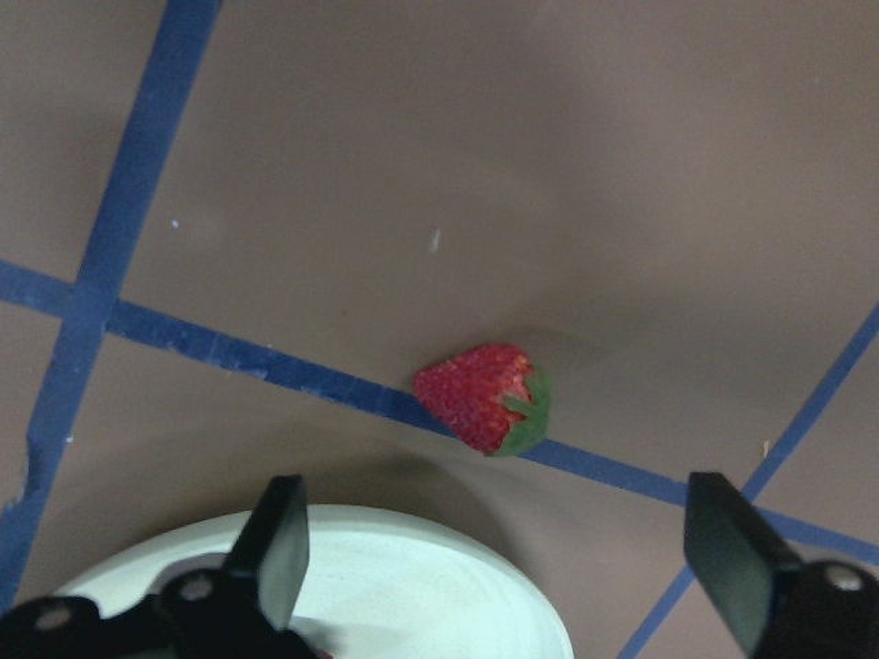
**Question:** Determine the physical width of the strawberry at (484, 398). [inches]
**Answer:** 1.3 in

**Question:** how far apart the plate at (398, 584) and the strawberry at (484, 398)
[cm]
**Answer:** 8.2 cm

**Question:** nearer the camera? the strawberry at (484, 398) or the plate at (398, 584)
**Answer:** the strawberry

